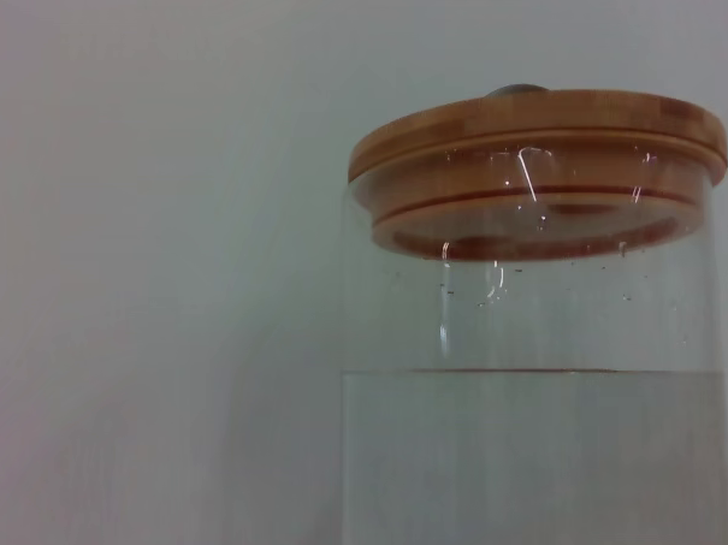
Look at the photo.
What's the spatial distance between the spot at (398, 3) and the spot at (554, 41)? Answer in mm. Just about 97 millimeters.
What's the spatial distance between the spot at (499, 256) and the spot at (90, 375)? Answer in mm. Just about 219 millimeters.
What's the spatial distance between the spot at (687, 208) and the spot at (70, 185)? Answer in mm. Just about 297 millimeters.
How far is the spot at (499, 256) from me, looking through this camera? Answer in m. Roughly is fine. That's 0.28 meters.
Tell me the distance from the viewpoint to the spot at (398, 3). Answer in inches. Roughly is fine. That's 17 inches.
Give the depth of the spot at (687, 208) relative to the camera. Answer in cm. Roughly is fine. That's 26 centimeters.
